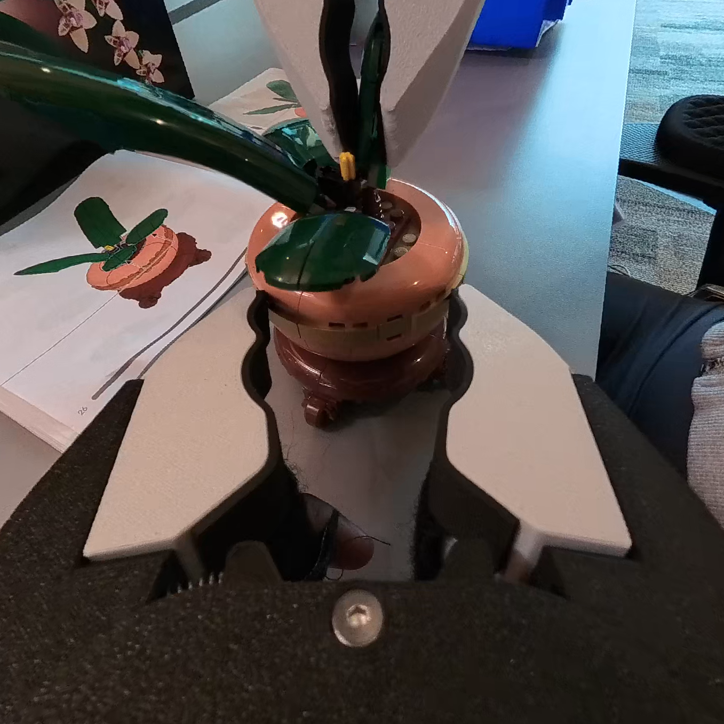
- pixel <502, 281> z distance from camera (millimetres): 230
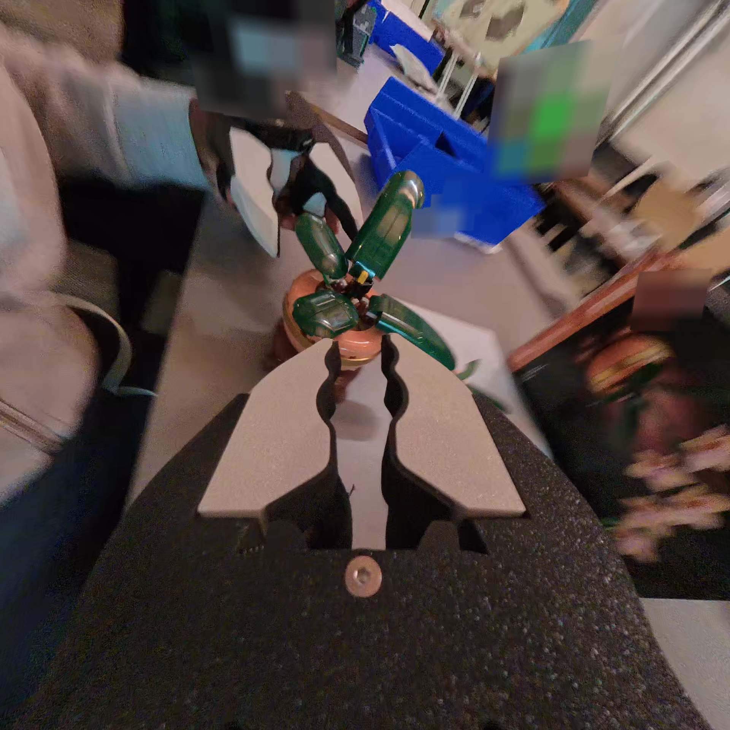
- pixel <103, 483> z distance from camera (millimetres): 242
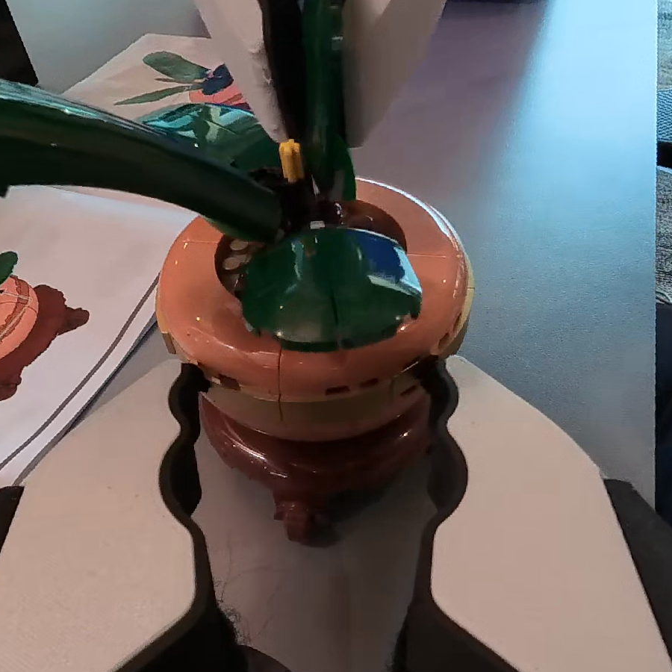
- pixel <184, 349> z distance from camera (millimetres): 139
